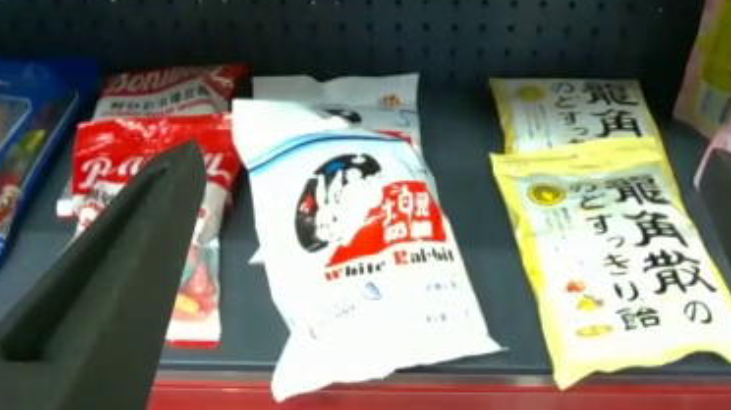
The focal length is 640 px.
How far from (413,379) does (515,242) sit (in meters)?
0.111

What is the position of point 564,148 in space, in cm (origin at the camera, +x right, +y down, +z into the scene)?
(13.4, -3.8, 42.8)

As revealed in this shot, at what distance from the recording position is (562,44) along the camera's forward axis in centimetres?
47.2

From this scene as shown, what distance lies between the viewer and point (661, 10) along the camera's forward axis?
1.464ft

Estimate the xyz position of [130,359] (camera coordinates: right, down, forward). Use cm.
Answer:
(-3.3, 2.2, 9.5)

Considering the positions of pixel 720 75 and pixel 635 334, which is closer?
pixel 635 334

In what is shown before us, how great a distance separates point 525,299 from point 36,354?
0.313m

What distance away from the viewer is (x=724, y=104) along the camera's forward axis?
429 millimetres

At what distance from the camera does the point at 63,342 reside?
0.277 feet

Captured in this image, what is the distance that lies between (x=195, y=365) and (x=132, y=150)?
0.156m

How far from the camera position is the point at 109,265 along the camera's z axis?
96 mm

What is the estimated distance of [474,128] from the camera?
1.532 feet

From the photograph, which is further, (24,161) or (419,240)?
(24,161)

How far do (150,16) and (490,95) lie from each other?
260 millimetres

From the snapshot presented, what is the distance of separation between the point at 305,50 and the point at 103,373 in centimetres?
43.2

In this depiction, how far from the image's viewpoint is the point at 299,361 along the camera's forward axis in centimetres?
32.1

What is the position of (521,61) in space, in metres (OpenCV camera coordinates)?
(0.119, -0.108, 0.484)

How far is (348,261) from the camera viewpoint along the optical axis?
0.348m

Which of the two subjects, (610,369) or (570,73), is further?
(570,73)

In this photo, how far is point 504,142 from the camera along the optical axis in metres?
0.455

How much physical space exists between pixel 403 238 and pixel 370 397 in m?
0.086
